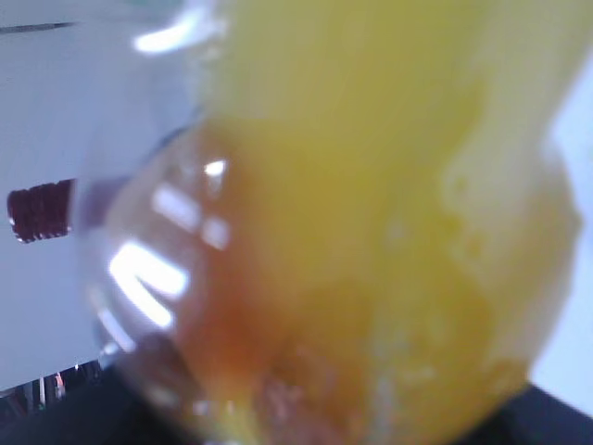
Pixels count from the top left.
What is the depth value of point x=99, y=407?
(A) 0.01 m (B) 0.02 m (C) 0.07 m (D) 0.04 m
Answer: C
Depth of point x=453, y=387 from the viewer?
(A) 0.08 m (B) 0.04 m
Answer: A
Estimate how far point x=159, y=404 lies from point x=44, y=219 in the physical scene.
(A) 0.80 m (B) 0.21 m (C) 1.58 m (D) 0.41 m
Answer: B
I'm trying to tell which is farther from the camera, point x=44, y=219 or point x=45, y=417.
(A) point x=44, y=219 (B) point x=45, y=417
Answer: A
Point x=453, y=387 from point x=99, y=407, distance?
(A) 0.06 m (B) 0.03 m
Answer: A
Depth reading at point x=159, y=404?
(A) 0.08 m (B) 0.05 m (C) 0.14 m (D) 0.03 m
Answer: A
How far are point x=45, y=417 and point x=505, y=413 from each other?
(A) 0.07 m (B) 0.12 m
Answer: A
